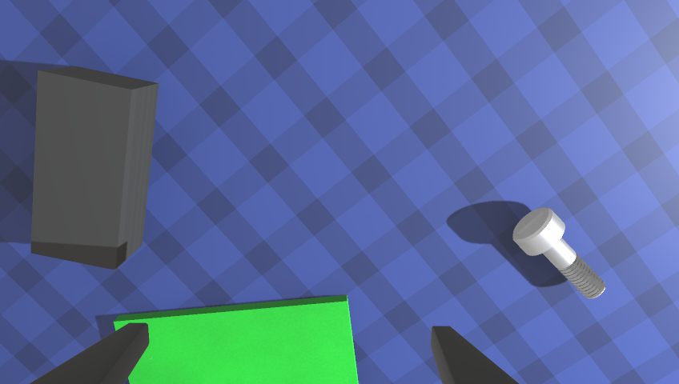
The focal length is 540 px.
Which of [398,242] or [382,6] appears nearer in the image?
[382,6]

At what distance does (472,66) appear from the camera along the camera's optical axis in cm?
16.6

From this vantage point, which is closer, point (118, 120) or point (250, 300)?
point (118, 120)

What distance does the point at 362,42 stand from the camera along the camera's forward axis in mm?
165

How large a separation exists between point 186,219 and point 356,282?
62 mm

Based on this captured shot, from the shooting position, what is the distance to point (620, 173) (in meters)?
0.17

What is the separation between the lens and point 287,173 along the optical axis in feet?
0.58

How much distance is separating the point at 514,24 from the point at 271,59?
0.245ft

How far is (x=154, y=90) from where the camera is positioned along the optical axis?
0.17 meters

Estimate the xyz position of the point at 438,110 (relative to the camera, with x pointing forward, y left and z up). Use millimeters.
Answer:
(170, -31, 26)

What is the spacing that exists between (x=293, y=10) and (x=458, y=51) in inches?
2.04

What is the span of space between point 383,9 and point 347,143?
0.04 m

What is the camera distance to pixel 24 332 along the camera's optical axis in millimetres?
199

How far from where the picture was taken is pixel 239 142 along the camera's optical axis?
17.6 cm

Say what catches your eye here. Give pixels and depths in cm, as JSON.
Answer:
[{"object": "block", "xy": [91, 165], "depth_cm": 15.8}, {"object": "bolt", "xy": [549, 242], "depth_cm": 16.5}]

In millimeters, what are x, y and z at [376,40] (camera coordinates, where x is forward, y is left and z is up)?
(165, -11, 47)

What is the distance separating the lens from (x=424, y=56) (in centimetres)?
16.6

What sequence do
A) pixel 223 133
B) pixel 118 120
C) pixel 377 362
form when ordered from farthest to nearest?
pixel 377 362 → pixel 223 133 → pixel 118 120
